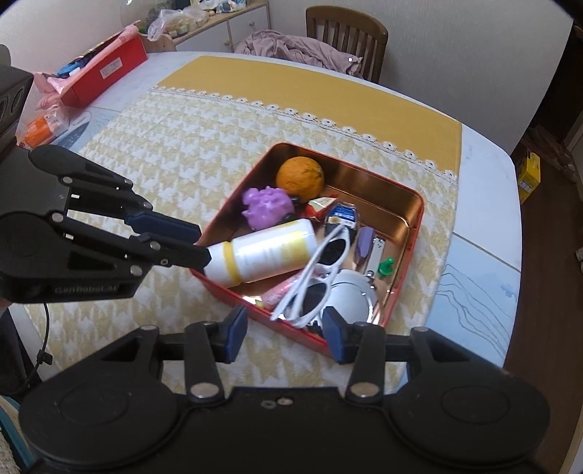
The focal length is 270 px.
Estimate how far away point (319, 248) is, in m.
0.233
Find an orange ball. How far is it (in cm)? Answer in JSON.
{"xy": [299, 176], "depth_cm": 28.5}
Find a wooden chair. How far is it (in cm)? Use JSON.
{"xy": [346, 26], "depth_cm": 82.3}
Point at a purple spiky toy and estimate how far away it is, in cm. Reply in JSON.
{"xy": [265, 205], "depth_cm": 27.3}
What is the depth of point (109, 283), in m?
0.111
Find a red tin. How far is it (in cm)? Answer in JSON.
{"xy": [418, 218], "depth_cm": 25.1}
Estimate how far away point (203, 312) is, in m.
0.280
